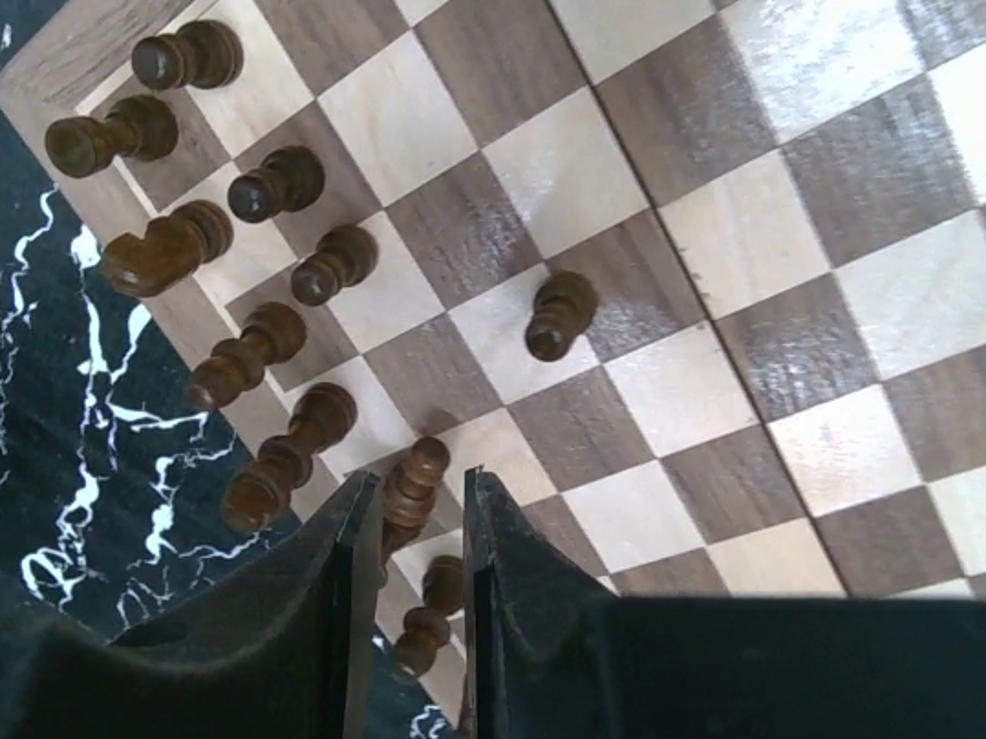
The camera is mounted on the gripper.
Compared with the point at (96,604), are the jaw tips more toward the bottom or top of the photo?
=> top
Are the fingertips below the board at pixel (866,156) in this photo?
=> yes
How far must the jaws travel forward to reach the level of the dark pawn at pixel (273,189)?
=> roughly 70 mm
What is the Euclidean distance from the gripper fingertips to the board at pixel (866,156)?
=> roughly 116 mm
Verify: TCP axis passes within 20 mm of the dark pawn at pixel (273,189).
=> no
